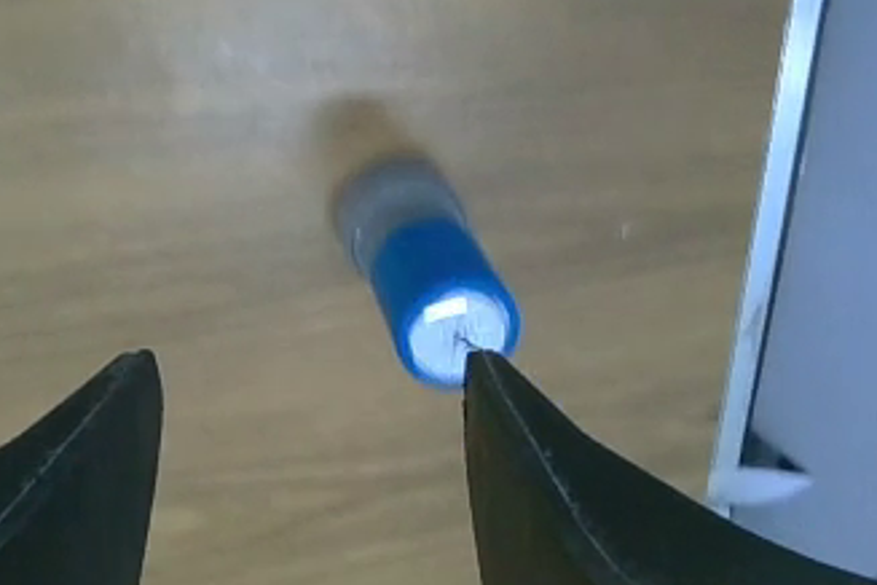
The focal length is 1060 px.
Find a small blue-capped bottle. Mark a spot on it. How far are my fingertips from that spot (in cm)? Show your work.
Where the fingertips would meet: at (307, 373), depth ≈ 14.9 cm
Small blue-capped bottle: at (446, 307), depth ≈ 22.1 cm
Ahead = object depth - fingertip depth = 22.1 - 14.9 = 7.2 cm
Right of the fingertips ≈ 2.6 cm
Down from the fingertips ≈ -0.4 cm
Straight-line distance = √(ahead² + right² + down²) = √(7.2² + 2.6² + (-0.4)²) = 7.7 cm
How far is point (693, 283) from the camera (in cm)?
31.1
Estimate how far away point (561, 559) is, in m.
0.080
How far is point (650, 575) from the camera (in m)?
0.071
